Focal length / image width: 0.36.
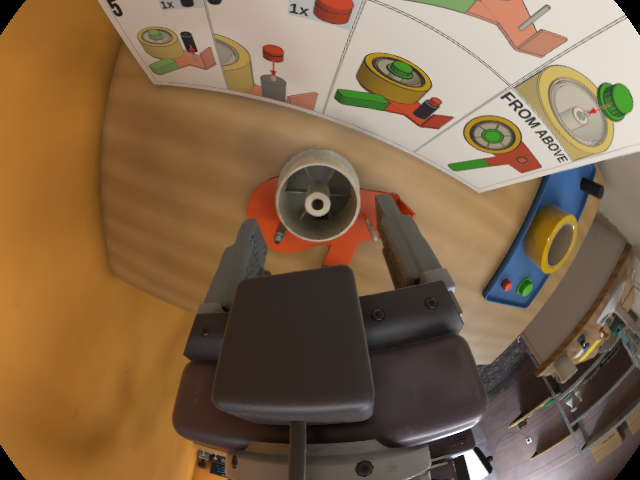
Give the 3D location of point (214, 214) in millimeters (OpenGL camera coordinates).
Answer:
(-129, 31, -258)

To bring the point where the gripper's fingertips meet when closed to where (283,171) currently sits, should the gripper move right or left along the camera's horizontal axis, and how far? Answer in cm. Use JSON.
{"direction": "left", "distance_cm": 3.6}

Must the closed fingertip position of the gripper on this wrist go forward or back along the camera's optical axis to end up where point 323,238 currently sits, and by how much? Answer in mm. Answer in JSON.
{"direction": "forward", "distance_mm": 54}

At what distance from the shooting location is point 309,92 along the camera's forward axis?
0.556 ft

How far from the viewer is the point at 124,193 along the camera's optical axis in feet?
0.791

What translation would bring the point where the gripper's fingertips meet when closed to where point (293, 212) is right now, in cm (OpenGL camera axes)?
(-2.6, 1.7, -8.2)

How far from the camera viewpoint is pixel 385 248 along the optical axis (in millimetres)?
136

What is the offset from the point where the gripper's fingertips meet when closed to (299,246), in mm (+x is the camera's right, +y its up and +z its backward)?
(-23, -20, -114)

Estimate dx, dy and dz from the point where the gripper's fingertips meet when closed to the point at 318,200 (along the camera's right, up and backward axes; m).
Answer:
(0.000, 0.027, -0.066)

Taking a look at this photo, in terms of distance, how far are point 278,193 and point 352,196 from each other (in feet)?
0.244

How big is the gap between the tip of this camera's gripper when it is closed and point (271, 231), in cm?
11.8

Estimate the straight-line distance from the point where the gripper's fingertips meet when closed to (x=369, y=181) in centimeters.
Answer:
11.2

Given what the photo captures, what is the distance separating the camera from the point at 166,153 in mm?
221

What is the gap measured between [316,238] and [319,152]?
8.7cm

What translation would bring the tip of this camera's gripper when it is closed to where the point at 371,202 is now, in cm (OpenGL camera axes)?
(5.8, 2.9, -8.8)

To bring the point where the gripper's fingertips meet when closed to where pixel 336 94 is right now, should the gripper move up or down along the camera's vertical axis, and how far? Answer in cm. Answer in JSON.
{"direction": "up", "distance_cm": 10.9}

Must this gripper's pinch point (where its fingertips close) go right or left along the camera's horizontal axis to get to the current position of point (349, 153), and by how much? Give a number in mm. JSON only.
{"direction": "right", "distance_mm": 32}

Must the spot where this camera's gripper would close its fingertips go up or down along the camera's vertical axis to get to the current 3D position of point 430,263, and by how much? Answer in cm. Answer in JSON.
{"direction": "down", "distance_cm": 2.2}

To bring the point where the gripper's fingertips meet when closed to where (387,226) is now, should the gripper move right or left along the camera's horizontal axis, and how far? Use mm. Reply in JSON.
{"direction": "right", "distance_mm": 37}

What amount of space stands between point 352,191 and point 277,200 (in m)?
0.074
